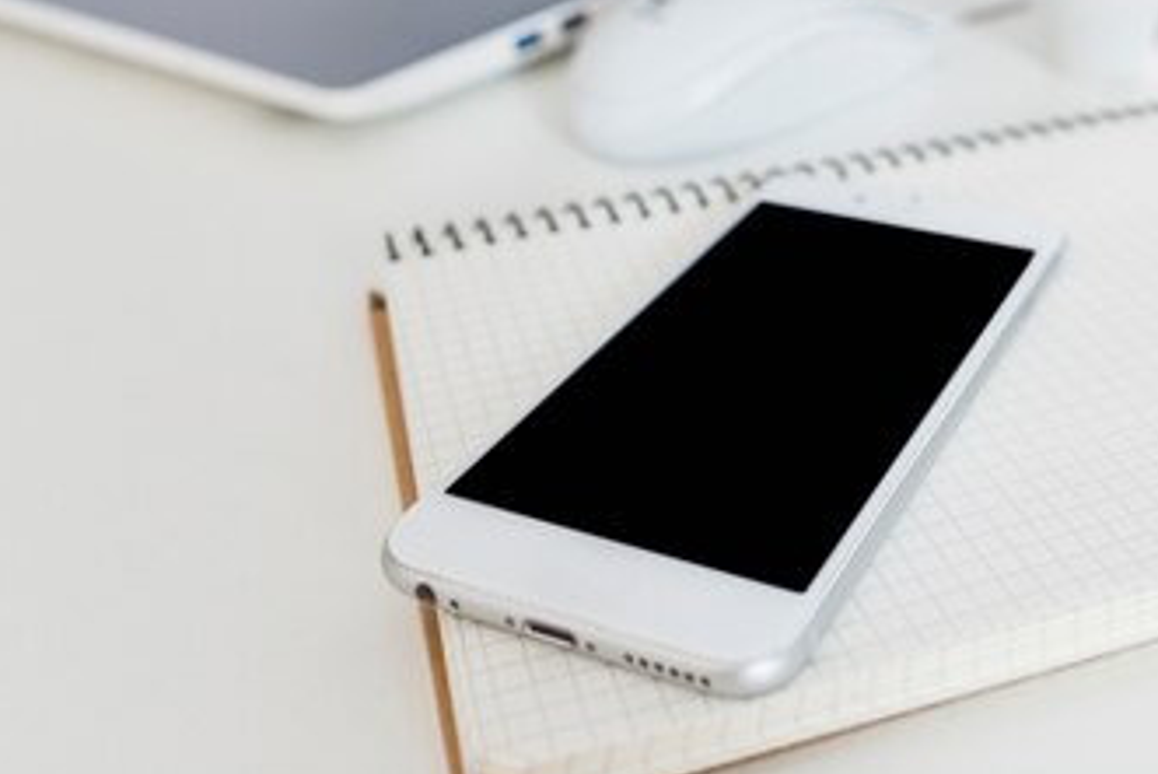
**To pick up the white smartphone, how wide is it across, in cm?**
Approximately 6.5 centimeters.

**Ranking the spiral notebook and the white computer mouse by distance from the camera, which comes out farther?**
The white computer mouse.

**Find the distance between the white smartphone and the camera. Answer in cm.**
Approximately 42.2 centimeters.

